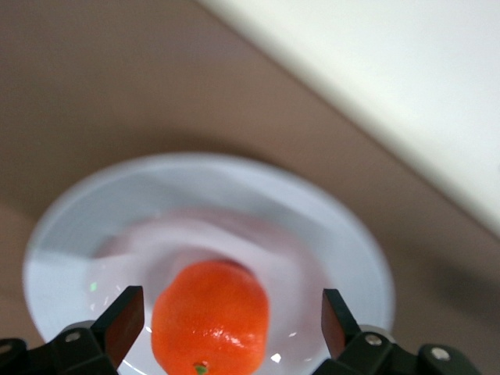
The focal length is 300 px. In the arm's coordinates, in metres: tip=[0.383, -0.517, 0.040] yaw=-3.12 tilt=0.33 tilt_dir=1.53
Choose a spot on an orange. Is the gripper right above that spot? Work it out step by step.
Orange: at (209, 317)
Where the gripper would land: (233, 305)
Gap right in the image ≈ -0.012 m
Gap up in the image ≈ 0.001 m
Image right, in the arm's axes = (cos(yaw), sin(yaw)) = (cos(-3.12), sin(-3.12)) = (-1.000, -0.022)
Image up, in the arm's axes = (-sin(yaw), cos(yaw)) = (0.022, -1.000)
Move = gap right × image right + gap up × image up = -0.012 × (-1.000, -0.022) + 0.001 × (0.022, -1.000) = (0.012, -0.001) m
Goal = tip + move = (0.383, -0.517) + (0.012, -0.001) = (0.395, -0.518) m
Distance to move = √(0.012² + (-0.001)²) = 0.012 m
Lined up (within 0.02 m)? 0.012 < 0.02, so yes
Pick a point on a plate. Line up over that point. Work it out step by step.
Plate: at (70, 234)
Where the gripper would land: (233, 305)
Gap right in the image ≈ -0.102 m
Gap up in the image ≈ 0.025 m
Image right, in the arm's axes = (cos(yaw), sin(yaw)) = (cos(-3.12), sin(-3.12)) = (-1.000, -0.022)
Image up, in the arm's axes = (-sin(yaw), cos(yaw)) = (0.022, -1.000)
Move = gap right × image right + gap up × image up = -0.102 × (-1.000, -0.022) + 0.025 × (0.022, -1.000) = (0.103, -0.023) m
Goal = tip + move = (0.383, -0.517) + (0.103, -0.023) = (0.486, -0.540) m
Distance to move = √(0.103² + (-0.023)²) = 0.106 m
Lined up already (within 0.02 m)? 0.106 ≥ 0.02, so no
